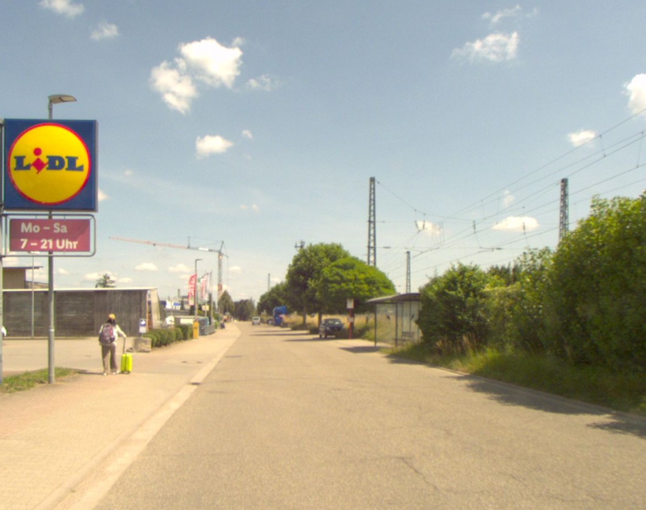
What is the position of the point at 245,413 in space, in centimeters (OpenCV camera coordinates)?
(-143, 283, 932)

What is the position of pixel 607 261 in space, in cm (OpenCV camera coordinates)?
(503, 18, 1067)

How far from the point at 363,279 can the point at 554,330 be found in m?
26.6

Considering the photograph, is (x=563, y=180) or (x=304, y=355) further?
(x=563, y=180)

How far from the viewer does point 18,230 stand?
10885 mm

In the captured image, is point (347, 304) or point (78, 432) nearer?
point (78, 432)

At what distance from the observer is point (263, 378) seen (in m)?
14.7

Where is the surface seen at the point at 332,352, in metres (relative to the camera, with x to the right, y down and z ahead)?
(0.30, 4.60, 25.35)

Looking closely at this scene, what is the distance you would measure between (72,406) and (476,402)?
25.0 feet

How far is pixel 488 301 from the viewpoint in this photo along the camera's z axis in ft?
53.3

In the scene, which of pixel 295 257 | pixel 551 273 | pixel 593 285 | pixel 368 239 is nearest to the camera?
pixel 593 285

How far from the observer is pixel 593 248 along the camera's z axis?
36.4 ft

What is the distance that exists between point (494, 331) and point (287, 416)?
8.69 m

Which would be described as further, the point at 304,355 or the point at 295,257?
the point at 295,257

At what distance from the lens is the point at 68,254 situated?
1104 cm

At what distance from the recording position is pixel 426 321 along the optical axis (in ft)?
64.3

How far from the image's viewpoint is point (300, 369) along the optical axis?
56.6 ft

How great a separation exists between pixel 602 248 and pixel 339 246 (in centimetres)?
4554

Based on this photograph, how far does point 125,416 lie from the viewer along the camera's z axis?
8.65 m

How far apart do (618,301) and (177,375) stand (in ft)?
36.0

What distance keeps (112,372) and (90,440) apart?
7407mm

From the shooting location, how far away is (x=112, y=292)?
53816mm

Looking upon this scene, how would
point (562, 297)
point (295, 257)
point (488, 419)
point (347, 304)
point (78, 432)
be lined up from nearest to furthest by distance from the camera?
point (78, 432), point (488, 419), point (562, 297), point (347, 304), point (295, 257)
